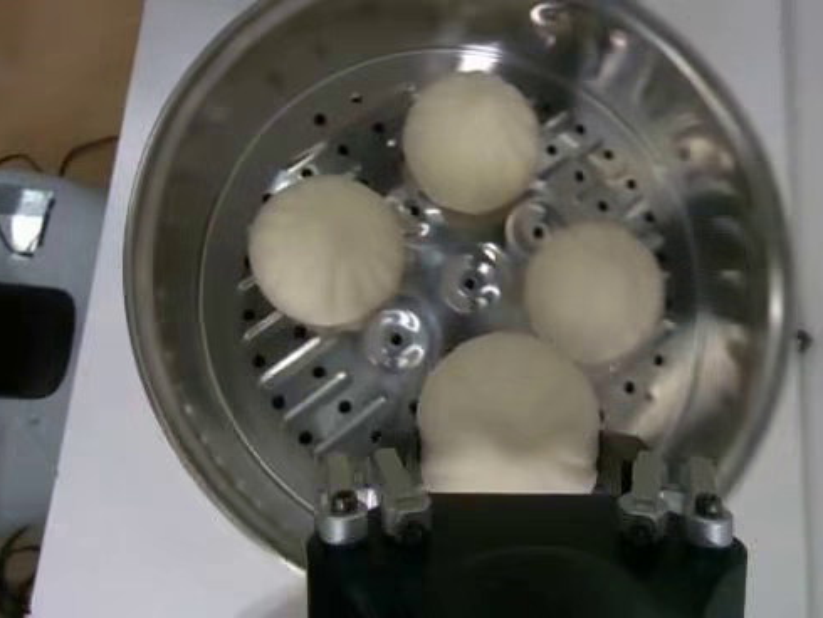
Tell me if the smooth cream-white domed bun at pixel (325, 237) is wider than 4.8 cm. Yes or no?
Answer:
yes
